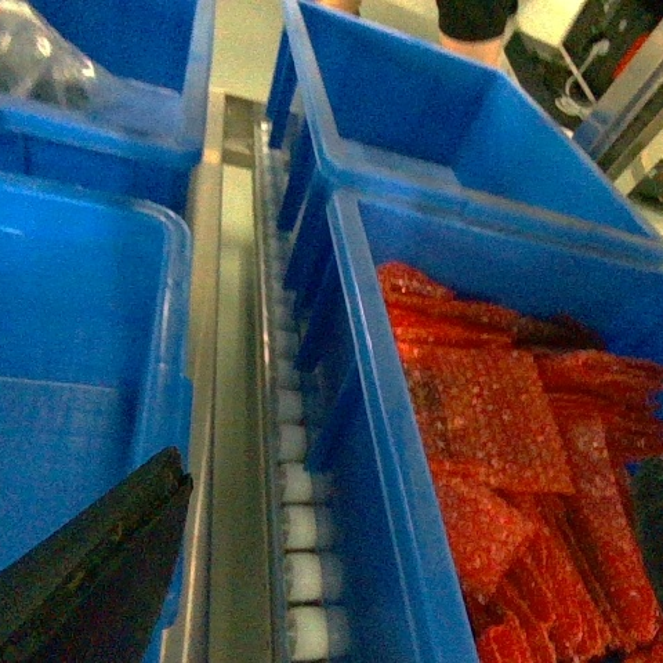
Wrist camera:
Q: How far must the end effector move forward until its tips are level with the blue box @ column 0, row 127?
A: That'd be 26.6 cm.
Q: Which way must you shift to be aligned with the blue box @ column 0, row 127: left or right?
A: Confirmed: left.
